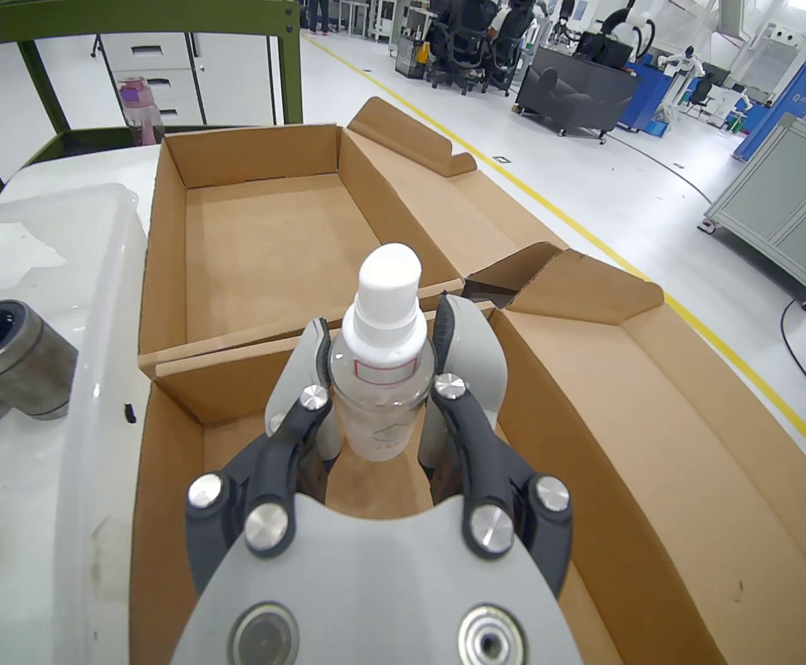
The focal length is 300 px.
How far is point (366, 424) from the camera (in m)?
0.11
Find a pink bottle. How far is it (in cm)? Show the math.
Pixel: (141, 114)
Endpoints: (124, 115), (157, 106)
Size in pixels = √((157 − 124)² + (115 − 106)²) = 34 px
True size ≈ 7.6 cm
Distance = focal length × true size / size in pixels = 300 × 7.6 / 34 = 67.1 cm
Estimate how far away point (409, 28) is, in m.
3.73
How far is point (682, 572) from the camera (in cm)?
12.4
